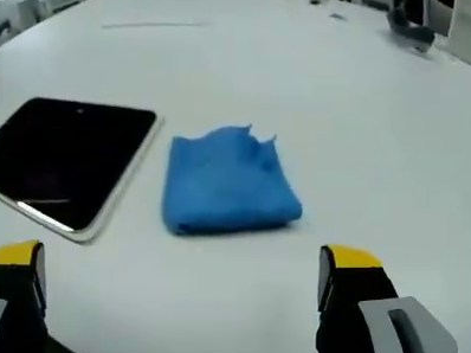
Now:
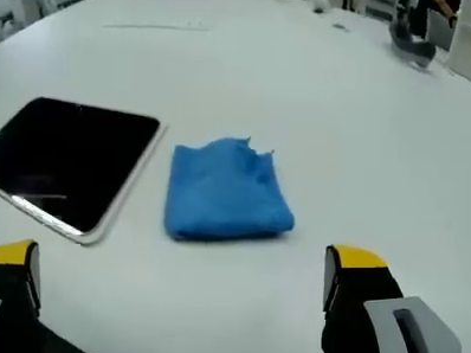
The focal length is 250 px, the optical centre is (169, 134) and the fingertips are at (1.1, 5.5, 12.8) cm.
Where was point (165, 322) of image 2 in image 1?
[166, 322]
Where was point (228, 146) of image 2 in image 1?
[229, 134]
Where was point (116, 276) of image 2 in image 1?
[114, 274]
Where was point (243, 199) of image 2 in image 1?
[246, 188]
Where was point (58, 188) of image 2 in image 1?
[55, 187]
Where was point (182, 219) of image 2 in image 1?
[182, 212]
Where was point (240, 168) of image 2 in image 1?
[242, 156]
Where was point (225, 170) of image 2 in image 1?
[226, 159]
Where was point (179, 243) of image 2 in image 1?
[180, 237]
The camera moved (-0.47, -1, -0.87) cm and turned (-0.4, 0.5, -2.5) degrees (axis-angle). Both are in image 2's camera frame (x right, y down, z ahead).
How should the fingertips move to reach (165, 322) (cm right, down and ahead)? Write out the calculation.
Same point in image 1: (166, 322)
Lens distortion: too large to triangulate
Depth by eye ≈ 13.7 cm
Right of the camera ≈ -0.3 cm
Down from the camera ≈ 13.0 cm
Offset = (right, down, depth) - fingertips = (-0.3, 13.0, 13.7) - (1.1, 5.5, 12.8) = (-1.4, 7.5, 0.9) cm
Is that point where the fingertips would close? no
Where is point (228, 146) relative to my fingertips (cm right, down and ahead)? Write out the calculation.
Same point in image 1: (229, 134)
Lens distortion: small
Corrected for the turn = (229, 134) rotated by (0.4, -0.5, 2.5) degrees = (227, 135)
Parallax in y = 135 - 146 = -11 px
Pixels from centre = 135 - 134 = 1 px
Depth = (focal length × move down - pixels from centre × move ahead) / parallax = (250 × (-1) - 1 × (-0.87)) / (-11) = (-250 - (-0.87)) / (-11) = -249.13 / (-11) = 22.6 cm
Right of the camera = (x - centre x) × depth / focal length = (228 - 169) × 22.6 / 250 = 5.3 cm
Down from the camera = (y - centre y) × depth / focal length = (146 - 134) × 22.6 / 250 = 1.1 cm
Offset = (right, down, depth) - fingertips = (5.3, 1.1, 22.6) - (1.1, 5.5, 12.8) = (4.2, -4.4, 9.8) cm
Is that point where the fingertips would close? no
